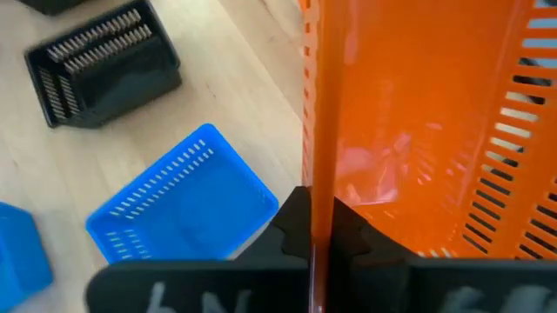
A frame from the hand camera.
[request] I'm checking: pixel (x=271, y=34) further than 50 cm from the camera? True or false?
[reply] False
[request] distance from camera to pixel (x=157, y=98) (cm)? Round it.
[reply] Approximately 36 cm
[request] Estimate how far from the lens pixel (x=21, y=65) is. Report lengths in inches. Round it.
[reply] Approximately 15 in
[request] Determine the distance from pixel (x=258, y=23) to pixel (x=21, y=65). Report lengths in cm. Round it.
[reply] Approximately 33 cm
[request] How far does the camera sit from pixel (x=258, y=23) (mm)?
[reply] Approximately 389 mm
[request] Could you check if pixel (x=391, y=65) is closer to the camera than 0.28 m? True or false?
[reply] True
